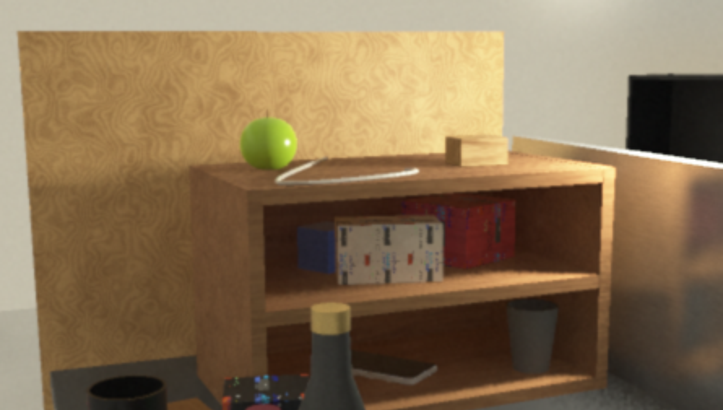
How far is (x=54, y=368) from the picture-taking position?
1.400m

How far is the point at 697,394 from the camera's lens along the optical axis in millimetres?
1157

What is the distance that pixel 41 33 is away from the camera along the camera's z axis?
1335mm

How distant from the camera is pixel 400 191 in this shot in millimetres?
1105

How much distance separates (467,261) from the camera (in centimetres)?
126.5

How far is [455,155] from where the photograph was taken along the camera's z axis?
1.247 metres

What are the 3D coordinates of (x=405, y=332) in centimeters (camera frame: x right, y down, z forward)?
(6.4, 18.6, 143.5)

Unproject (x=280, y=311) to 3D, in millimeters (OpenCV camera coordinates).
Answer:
(-88, 116, 1069)

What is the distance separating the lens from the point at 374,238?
118.2 cm

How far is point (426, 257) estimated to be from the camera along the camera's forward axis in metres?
1.190

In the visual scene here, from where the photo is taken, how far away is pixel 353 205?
1.376 meters
